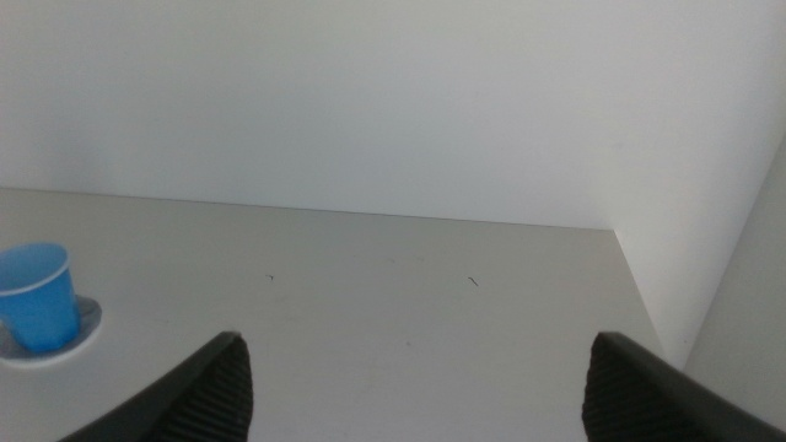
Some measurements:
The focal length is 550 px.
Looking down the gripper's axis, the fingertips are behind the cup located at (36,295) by 28.5 cm.
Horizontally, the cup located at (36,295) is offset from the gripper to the left.
